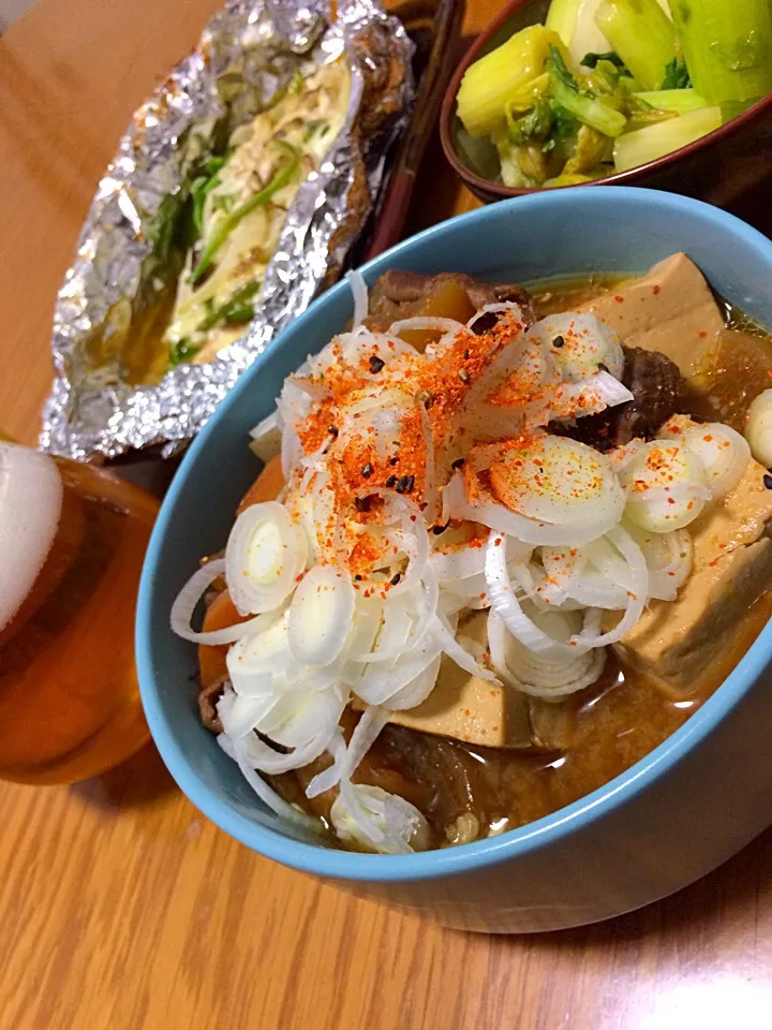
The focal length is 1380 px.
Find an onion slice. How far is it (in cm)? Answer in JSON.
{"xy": [264, 557], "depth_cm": 30.4}
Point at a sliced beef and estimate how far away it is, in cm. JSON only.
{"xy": [421, 288], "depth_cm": 33.1}
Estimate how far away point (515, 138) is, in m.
0.384
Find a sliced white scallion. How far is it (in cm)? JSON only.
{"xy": [559, 484], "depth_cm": 27.8}
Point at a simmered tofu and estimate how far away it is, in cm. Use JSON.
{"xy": [489, 708], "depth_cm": 28.8}
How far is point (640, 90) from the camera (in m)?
0.373
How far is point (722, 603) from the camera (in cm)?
27.9
